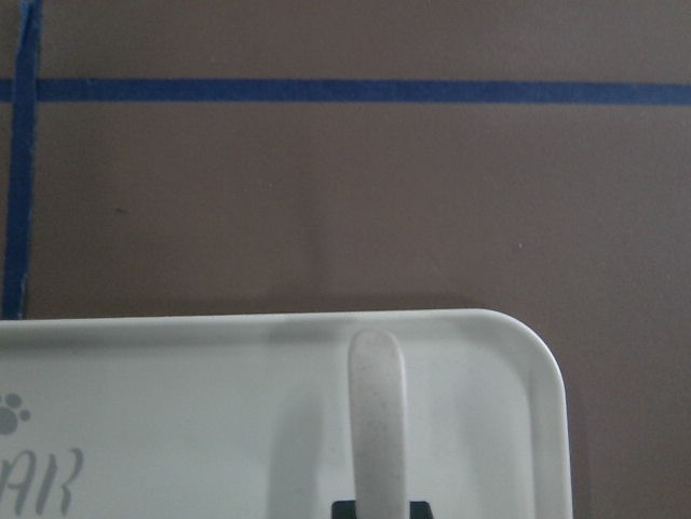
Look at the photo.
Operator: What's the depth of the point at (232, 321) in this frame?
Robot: 19.4 cm
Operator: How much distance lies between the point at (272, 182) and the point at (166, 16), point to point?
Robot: 8.5 cm
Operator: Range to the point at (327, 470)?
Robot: 19.4 cm
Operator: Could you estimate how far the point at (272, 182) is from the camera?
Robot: 20.9 cm
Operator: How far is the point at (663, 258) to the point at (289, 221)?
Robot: 15.9 cm
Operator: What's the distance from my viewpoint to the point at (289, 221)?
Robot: 20.8 cm
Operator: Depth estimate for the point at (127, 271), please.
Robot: 20.2 cm
